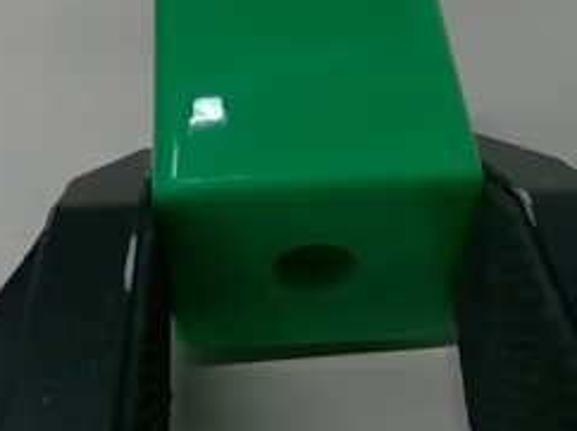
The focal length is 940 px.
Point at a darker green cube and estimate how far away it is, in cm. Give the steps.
Pixel: (311, 148)
Endpoints: (154, 170), (478, 147)
Apparent span = √((478 - 154)² + (170 - 147)²) = 325 px
Actual span ≈ 2.8 cm
Depth = focal length · actual span / apparent span = 940 · 2.8 / 325 = 8.1 cm
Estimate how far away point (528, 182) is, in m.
0.079
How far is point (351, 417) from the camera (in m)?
0.094
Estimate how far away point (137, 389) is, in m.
0.064
